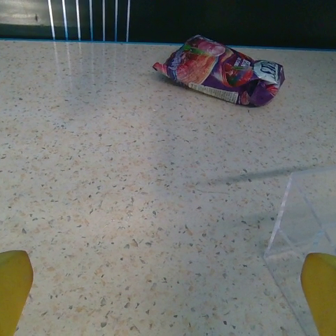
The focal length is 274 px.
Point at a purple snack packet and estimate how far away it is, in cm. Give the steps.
Pixel: (221, 70)
Edge pixels: (171, 53), (277, 91)
Apparent span = sqrt((277 - 171)**2 + (91 - 53)**2) = 113 px
Actual span ~ 13.1 cm
Depth = focal length * actual span / apparent span = 274 * 13.1 / 113 = 31.8 cm
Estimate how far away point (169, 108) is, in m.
0.303
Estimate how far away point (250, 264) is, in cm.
18.6
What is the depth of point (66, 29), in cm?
39.7
